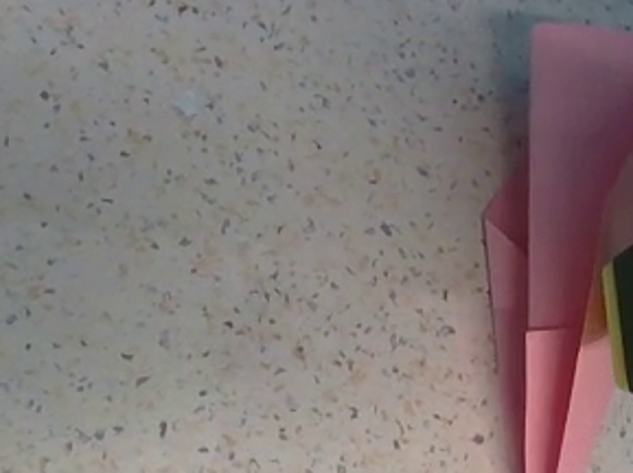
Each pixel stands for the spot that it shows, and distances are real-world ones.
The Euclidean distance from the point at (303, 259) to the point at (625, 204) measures 12.4cm.
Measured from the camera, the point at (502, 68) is 31.9cm away.
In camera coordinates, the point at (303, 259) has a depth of 26.3cm.
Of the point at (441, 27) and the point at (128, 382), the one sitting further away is the point at (441, 27).
